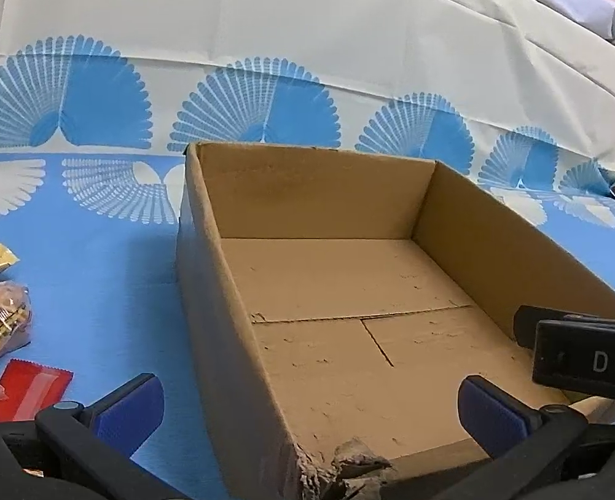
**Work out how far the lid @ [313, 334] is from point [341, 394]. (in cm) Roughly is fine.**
lid not found

**Can the camera see the red packet right now?**
yes

